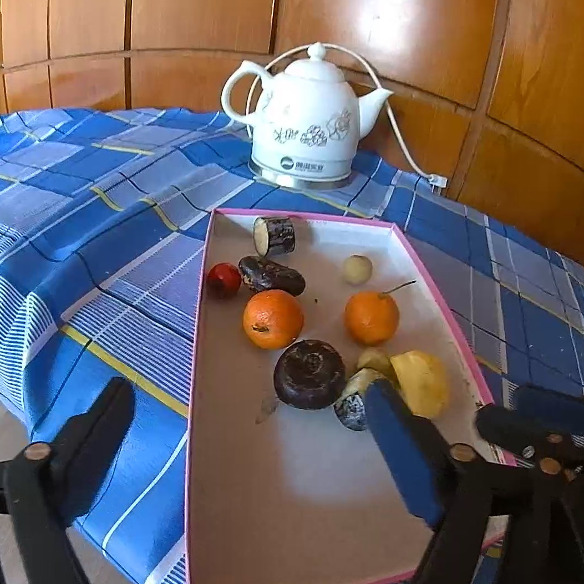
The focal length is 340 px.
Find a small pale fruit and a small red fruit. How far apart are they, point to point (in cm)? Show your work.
Small pale fruit: pixel (422, 375), depth ≈ 18.9 cm
Small red fruit: pixel (224, 279), depth ≈ 25.2 cm
Gap in the image plane ≈ 14.0 cm
Depth gap = 25.2 − 18.9 = 6.3 cm
Distance = √(gap in the image plane² + depth gap²) = √(14.0² + 6.3²) = 15.4 cm
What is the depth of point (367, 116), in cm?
40.6
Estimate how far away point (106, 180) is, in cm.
38.3
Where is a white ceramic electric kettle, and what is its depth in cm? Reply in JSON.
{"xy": [308, 122], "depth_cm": 38.3}
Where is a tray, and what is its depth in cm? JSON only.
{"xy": [295, 510], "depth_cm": 15.0}
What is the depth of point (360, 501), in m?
0.154
